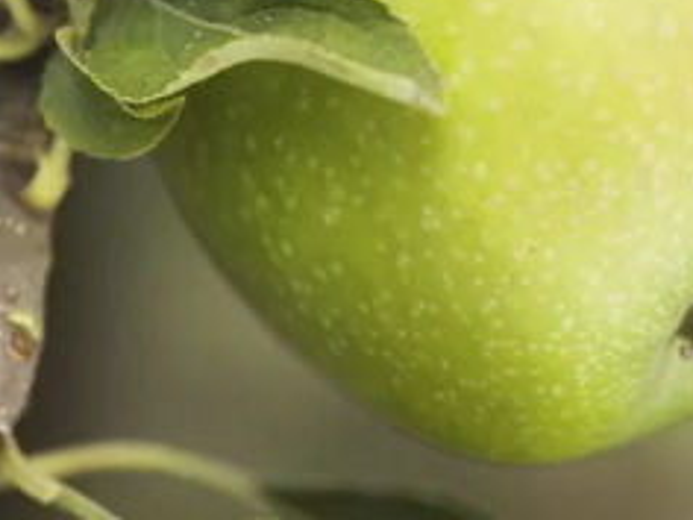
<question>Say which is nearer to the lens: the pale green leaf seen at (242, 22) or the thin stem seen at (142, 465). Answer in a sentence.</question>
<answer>Comparing the pale green leaf seen at (242, 22) and the thin stem seen at (142, 465), the smaller distance from the camera belongs to the pale green leaf.</answer>
